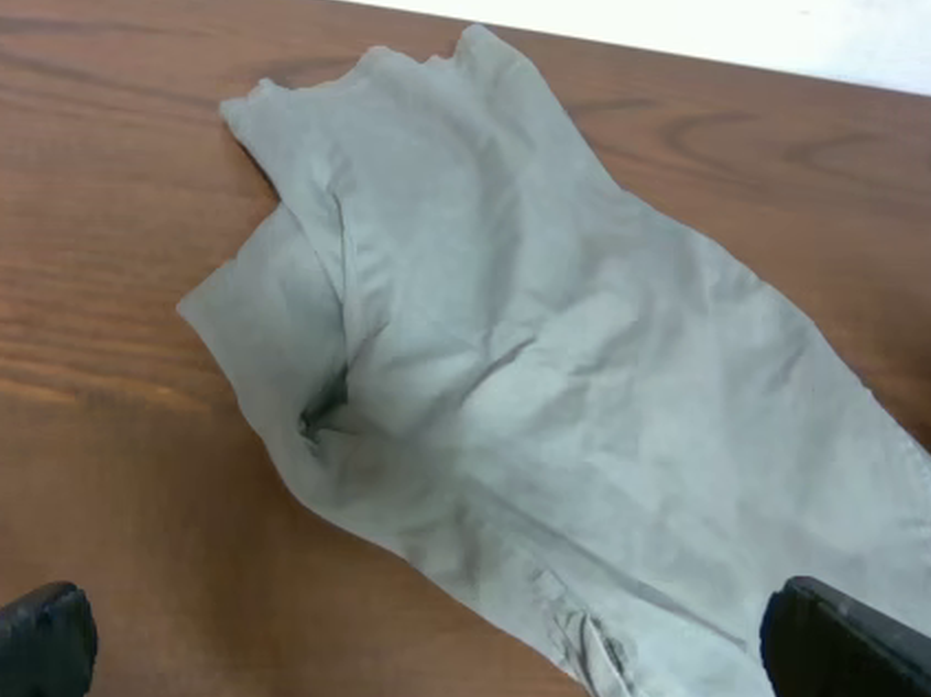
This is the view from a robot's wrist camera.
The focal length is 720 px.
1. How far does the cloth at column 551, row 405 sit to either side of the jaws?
Right: 6.2cm.
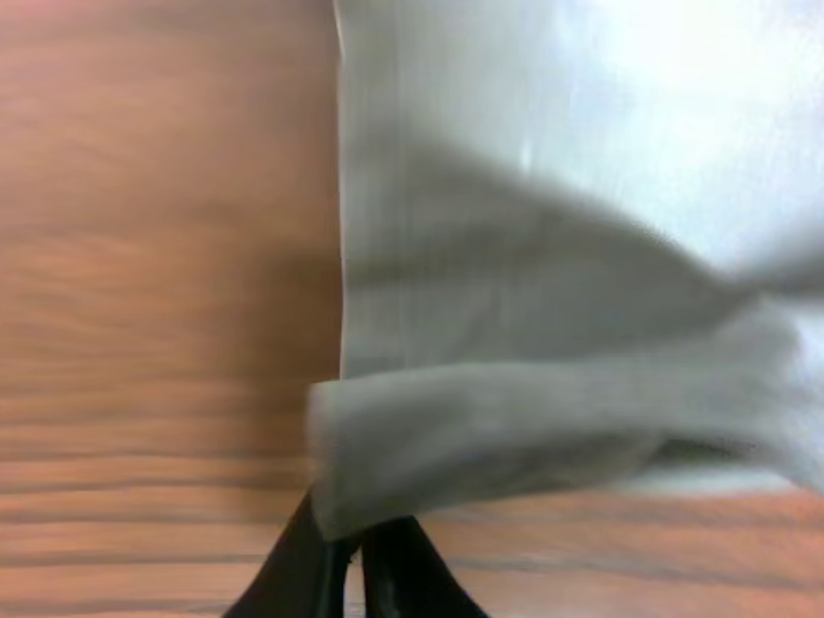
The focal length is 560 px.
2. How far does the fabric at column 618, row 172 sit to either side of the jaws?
Right: 7.3cm.
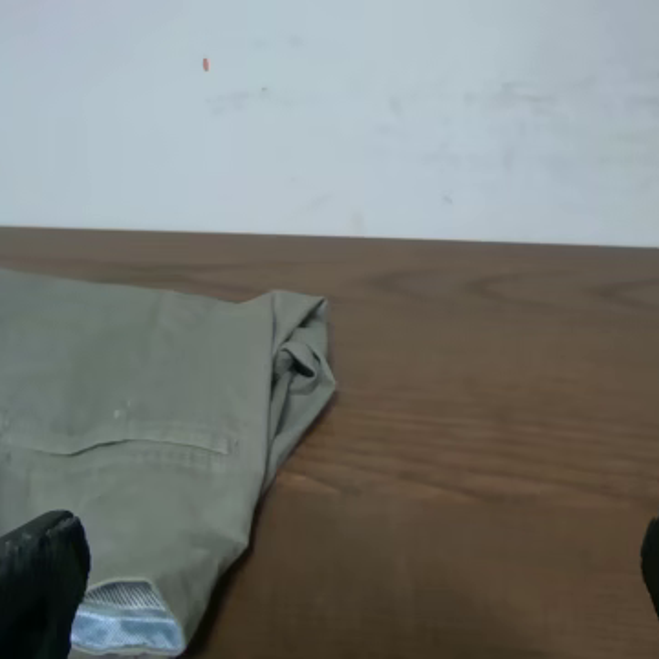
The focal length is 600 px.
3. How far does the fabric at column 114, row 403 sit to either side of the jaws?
Left: 14.3cm.
